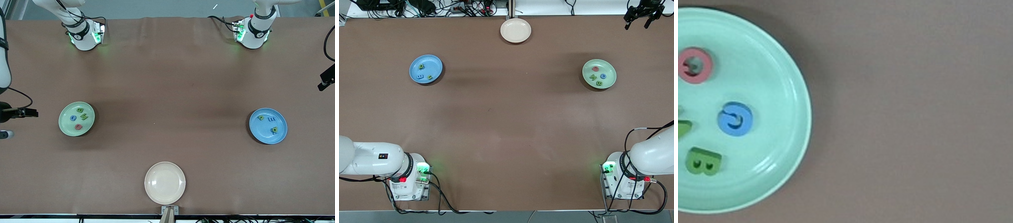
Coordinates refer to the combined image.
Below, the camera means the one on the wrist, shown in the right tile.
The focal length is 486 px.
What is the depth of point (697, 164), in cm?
46.6
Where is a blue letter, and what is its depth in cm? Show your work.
Pixel: (734, 119)
Opposite edges: (719, 111), (751, 127)
Apparent size = sqrt((751 - 719)^2 + (127 - 111)^2) = 36 px
Real size ≈ 3.2 cm
Distance = focal length * real size / apparent size = 486 * 3.2 / 36 = 43.2 cm
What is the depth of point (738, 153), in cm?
46.5
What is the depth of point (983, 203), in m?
0.488
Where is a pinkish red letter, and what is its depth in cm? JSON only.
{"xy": [692, 64], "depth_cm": 43.2}
